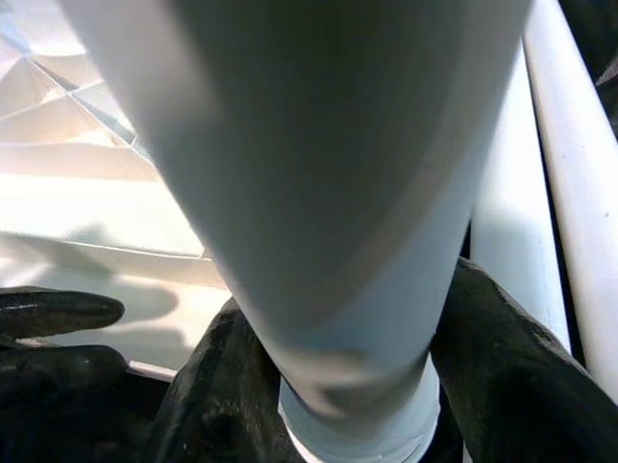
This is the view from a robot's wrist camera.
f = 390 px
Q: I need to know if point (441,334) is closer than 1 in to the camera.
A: no
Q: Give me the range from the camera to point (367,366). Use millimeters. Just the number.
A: 65
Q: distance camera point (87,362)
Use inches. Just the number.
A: 6.5
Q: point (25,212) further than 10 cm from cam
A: yes
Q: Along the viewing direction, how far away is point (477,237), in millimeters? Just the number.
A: 182
